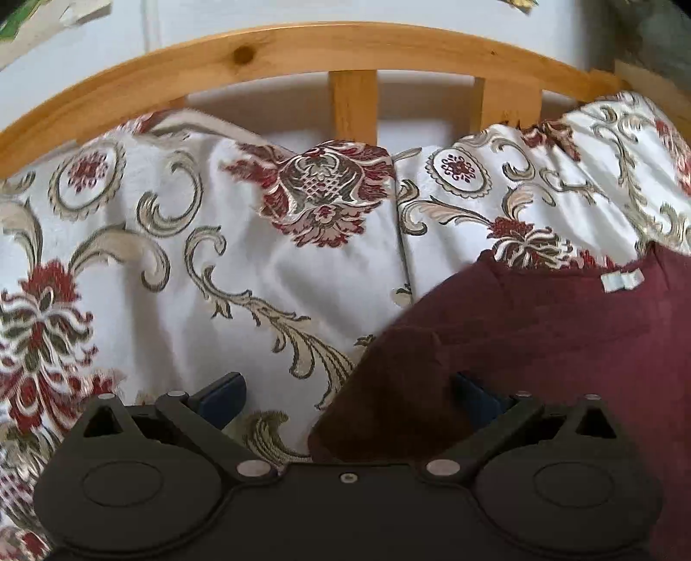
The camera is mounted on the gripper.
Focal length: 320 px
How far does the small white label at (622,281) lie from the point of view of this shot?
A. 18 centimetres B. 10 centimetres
A
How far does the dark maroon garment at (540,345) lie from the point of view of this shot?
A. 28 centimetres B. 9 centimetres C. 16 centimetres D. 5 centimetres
C
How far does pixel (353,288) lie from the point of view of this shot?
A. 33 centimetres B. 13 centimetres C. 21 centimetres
C
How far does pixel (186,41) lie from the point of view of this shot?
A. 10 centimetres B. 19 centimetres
B
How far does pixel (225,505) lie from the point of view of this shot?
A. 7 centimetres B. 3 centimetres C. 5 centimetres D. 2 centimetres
C
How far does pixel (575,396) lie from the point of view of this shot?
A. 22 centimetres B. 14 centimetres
B
